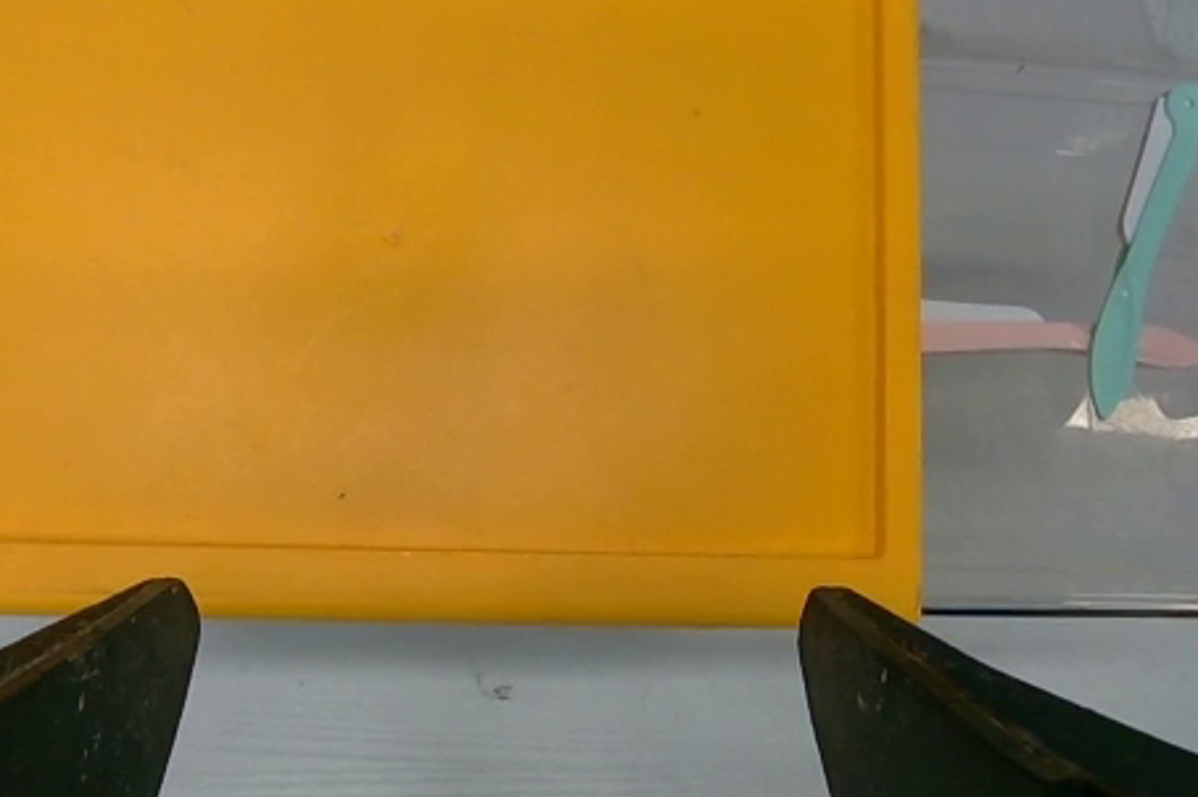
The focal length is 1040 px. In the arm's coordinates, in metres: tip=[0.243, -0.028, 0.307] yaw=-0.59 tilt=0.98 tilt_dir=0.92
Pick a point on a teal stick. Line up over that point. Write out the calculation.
Teal stick: pixel (1141, 257)
Spot straight below the gripper: (486, 596)
Error right in the image ≈ 0.306 m
Error up in the image ≈ 0.152 m
Image right, in the arm's axes = (cos(yaw), sin(yaw)) = (cos(-0.59), sin(-0.59)) = (0.831, -0.556)
Image up, in the arm's axes = (-sin(yaw), cos(yaw)) = (0.556, 0.831)
Move = error right × image right + error up × image up = 0.306 × (0.831, -0.556) + 0.152 × (0.556, 0.831) = (0.339, -0.044) m
Target = tip + move = (0.243, -0.028) + (0.339, -0.044) = (0.582, -0.072) m
Length of the move = √(0.339² + (-0.044)²) = 0.342 m
Lined up already (within 0.02 m)? 0.342 ≥ 0.02, so no
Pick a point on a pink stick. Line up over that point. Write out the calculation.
Pink stick: pixel (1009, 331)
Spot straight below the gripper: (486, 596)
Error right in the image ≈ 0.242 m
Error up in the image ≈ 0.116 m
Image right, in the arm's axes = (cos(yaw), sin(yaw)) = (cos(-0.59), sin(-0.59)) = (0.831, -0.556)
Image up, in the arm's axes = (-sin(yaw), cos(yaw)) = (0.556, 0.831)
Move = error right × image right + error up × image up = 0.242 × (0.831, -0.556) + 0.116 × (0.556, 0.831) = (0.266, -0.038) m
Target = tip + move = (0.243, -0.028) + (0.266, -0.038) = (0.509, -0.066) m
Length of the move = √(0.266² + (-0.038)²) = 0.269 m
Lined up already (within 0.02 m)? 0.269 ≥ 0.02, so no
